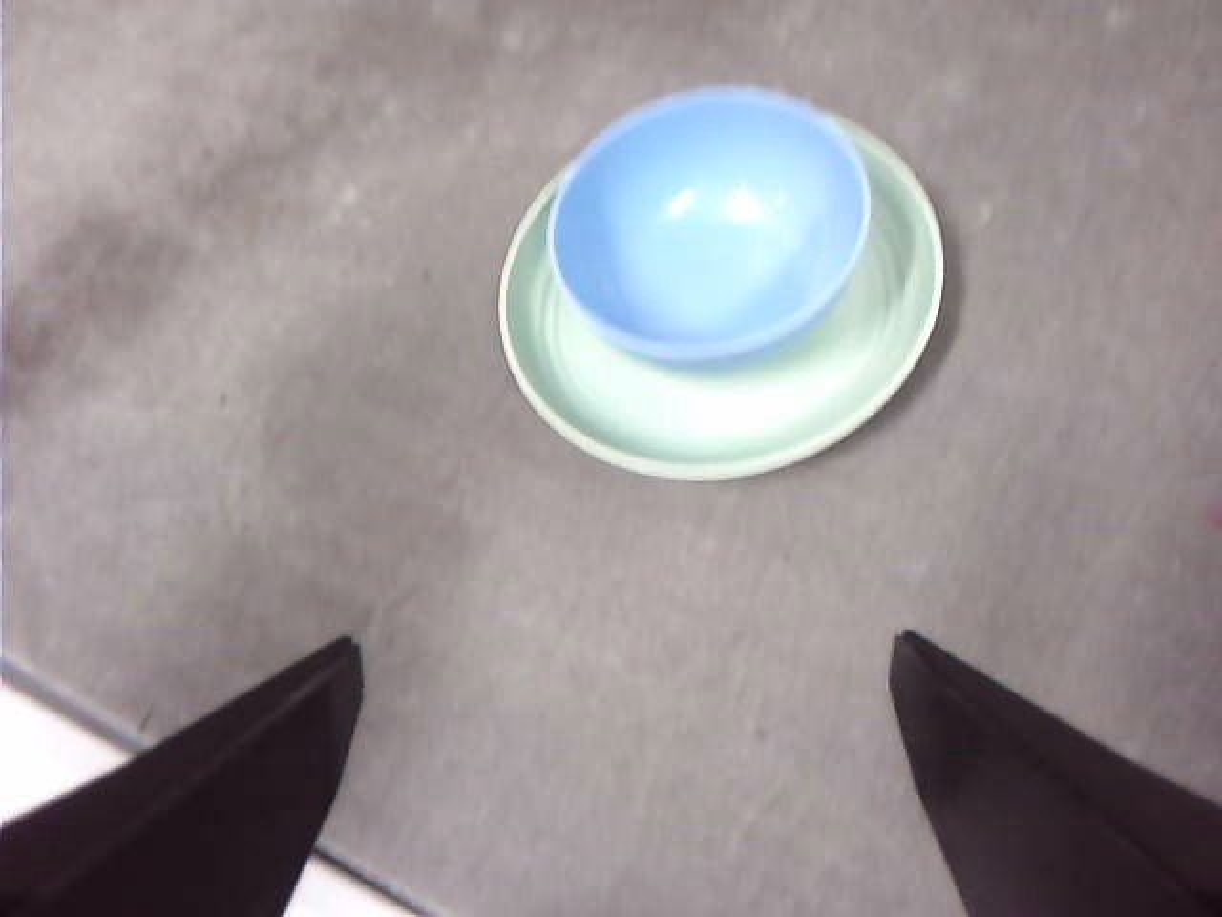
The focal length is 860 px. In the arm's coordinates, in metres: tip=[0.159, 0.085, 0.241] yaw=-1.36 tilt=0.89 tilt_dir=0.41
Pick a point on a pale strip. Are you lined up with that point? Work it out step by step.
Pale strip: at (58, 734)
Spot straight below the gripper: (772, 823)
Gap right in the image ≈ -0.313 m
Gap up in the image ≈ 0.040 m
Image right, in the arm's axes = (cos(yaw), sin(yaw)) = (cos(-1.36), sin(-1.36)) = (0.209, -0.978)
Image up, in the arm's axes = (-sin(yaw), cos(yaw)) = (0.978, 0.209)
Move = gap right * image right + gap up * image up = -0.313 * (0.209, -0.978) + 0.040 * (0.978, 0.209) = (-0.026, 0.314) m
Target = tip + move = (0.159, 0.085) + (-0.026, 0.314) = (0.133, 0.399) m
Distance to move = sqrt((-0.026)^2 + 0.314^2) = 0.315 m
Lined up (within 0.02 m)? 0.315 >= 0.02, so no
